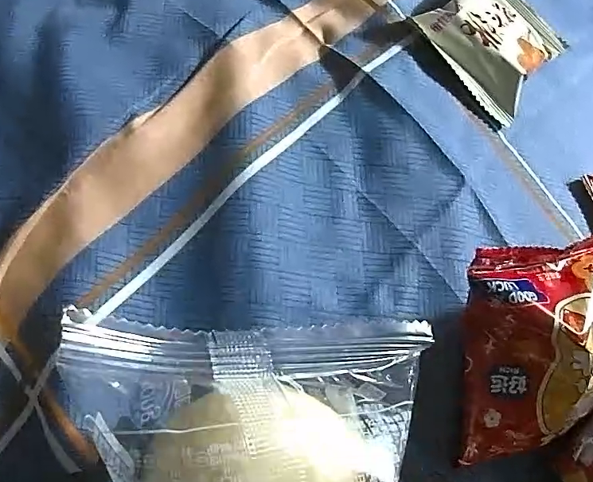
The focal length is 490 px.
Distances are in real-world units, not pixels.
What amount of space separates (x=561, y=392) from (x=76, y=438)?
155mm

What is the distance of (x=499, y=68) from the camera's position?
7.79 inches

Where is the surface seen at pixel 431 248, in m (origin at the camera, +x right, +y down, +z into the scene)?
(0.050, 0.002, 0.177)

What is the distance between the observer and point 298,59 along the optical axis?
0.626ft

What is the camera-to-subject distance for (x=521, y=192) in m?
0.197

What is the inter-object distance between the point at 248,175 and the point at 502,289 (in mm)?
92

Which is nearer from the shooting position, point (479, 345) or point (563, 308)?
point (563, 308)

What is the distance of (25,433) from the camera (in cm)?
12.7

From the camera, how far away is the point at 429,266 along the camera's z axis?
175 millimetres

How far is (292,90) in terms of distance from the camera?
18.5cm

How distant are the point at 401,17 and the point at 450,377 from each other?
0.155 meters

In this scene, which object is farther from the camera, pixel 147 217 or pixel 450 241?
pixel 450 241

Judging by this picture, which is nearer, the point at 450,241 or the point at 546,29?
the point at 450,241

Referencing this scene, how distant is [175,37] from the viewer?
7.17 inches

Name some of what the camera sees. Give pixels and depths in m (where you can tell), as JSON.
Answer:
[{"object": "blue bed cover", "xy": [66, 76], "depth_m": 0.166}, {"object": "clear-bagged bun", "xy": [265, 474]}]

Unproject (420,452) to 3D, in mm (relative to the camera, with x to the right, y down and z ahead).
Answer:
(44, 72, 154)

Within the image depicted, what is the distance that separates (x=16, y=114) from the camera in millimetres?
158

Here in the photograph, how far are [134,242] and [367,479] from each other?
10.6 cm
